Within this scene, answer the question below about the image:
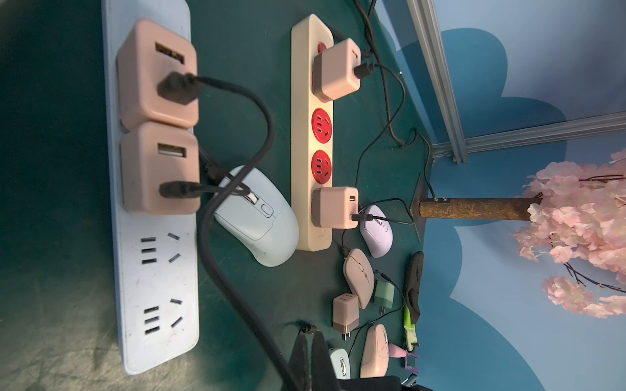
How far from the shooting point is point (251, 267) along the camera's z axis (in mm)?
221

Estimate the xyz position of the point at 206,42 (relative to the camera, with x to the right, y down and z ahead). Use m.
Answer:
(-0.085, -0.132, 0.182)

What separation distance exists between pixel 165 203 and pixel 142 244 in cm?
5.0

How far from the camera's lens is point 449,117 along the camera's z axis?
569mm

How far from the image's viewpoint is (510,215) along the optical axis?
50.2 cm

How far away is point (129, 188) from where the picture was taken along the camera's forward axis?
10.8 cm

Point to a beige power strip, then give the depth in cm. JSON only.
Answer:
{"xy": [307, 164], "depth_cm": 23.9}

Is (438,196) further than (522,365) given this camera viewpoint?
Yes

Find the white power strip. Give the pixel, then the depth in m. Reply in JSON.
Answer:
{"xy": [159, 277], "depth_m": 0.140}

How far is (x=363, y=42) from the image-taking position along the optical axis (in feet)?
1.223

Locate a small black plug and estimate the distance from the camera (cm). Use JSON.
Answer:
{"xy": [307, 327], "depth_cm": 28.0}

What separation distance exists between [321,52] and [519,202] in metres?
0.542

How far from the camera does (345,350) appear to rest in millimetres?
363

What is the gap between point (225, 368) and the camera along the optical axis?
8.02 inches

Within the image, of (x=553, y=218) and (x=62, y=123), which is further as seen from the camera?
(x=553, y=218)

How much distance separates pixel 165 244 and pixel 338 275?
0.825 ft

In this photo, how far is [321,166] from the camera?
0.826 feet

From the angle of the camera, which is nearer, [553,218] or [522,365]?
[553,218]

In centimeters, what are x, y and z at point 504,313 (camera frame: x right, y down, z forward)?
(53.0, 25.5, 59.0)

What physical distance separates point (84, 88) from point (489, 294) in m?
0.855
